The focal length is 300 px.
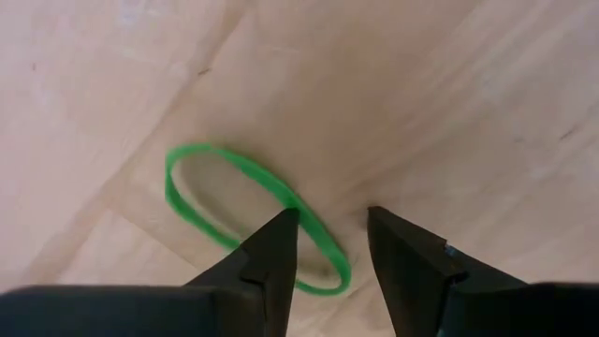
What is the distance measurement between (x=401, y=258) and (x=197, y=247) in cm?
7.2

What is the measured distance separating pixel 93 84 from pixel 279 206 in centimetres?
6.7

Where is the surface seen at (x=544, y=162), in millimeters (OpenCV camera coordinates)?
(72, -3, 89)

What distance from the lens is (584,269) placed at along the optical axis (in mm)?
102

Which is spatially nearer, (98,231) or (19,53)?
(19,53)

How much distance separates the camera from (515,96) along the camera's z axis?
8.2 centimetres

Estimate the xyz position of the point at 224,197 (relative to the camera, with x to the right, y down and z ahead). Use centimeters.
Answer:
(-2.6, 0.9, 10.1)

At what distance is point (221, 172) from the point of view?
0.320 feet

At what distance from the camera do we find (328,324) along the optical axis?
0.394ft

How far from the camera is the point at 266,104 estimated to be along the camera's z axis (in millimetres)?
88

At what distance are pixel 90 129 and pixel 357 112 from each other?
0.274 feet

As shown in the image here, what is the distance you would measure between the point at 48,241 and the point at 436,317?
0.135 meters

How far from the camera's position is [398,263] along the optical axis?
0.079m

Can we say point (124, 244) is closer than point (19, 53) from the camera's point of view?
No

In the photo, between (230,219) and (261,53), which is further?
(230,219)

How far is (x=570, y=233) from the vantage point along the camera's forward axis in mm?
97

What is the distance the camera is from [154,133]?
0.094m
